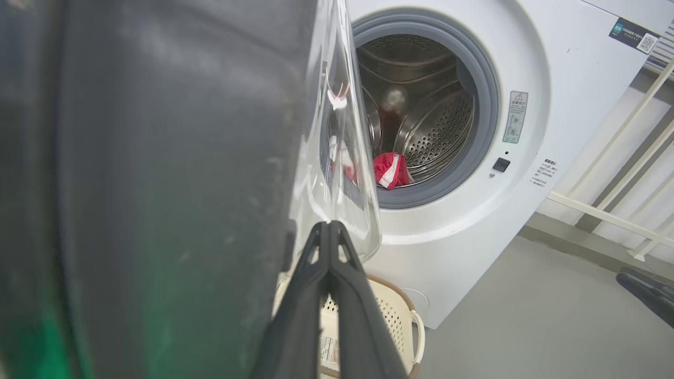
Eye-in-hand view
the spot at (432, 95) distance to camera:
0.652 meters
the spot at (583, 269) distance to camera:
1.062 meters
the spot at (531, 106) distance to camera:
0.382 meters
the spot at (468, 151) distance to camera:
0.434 meters
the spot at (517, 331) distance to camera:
0.701 meters
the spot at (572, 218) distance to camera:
1.328 meters
